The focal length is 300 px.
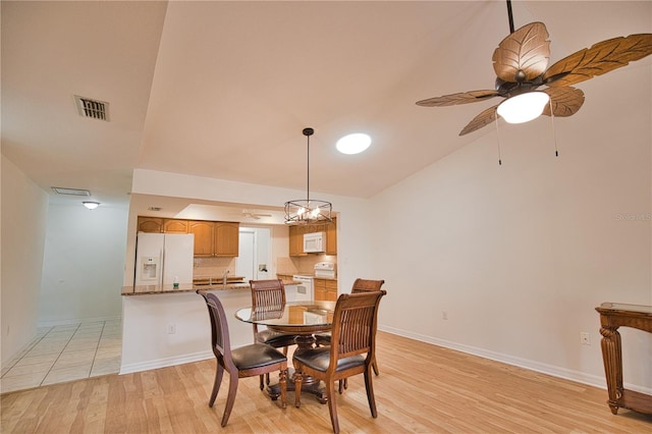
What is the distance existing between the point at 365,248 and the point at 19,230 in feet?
15.9

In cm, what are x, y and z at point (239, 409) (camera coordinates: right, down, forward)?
(-71, 158, 250)

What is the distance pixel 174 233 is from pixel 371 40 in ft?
16.1

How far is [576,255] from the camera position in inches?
123

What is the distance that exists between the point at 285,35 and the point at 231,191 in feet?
8.21

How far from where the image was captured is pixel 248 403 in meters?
2.59

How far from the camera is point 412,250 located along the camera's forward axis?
484cm

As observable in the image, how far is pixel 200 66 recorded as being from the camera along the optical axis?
2.26m

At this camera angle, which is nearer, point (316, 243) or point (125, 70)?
point (125, 70)

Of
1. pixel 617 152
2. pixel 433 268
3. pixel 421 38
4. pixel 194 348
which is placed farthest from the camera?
pixel 433 268

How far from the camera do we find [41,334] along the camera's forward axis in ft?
16.3

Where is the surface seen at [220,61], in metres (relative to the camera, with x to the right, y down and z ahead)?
(-0.78, -1.15, 2.24)

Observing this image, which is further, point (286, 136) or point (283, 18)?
point (286, 136)

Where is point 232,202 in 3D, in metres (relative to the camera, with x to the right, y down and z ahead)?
(-1.29, -0.20, 4.20)

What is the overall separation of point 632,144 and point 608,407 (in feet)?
7.61

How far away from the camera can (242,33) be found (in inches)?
80.0

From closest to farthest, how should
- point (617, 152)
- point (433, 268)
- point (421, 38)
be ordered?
point (421, 38) < point (617, 152) < point (433, 268)

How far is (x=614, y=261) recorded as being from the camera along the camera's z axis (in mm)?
2871

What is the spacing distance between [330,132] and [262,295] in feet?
6.69

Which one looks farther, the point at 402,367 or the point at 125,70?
the point at 402,367

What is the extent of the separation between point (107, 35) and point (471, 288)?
433cm

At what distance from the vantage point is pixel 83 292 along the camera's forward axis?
602 cm

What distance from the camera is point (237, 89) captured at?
8.38 feet
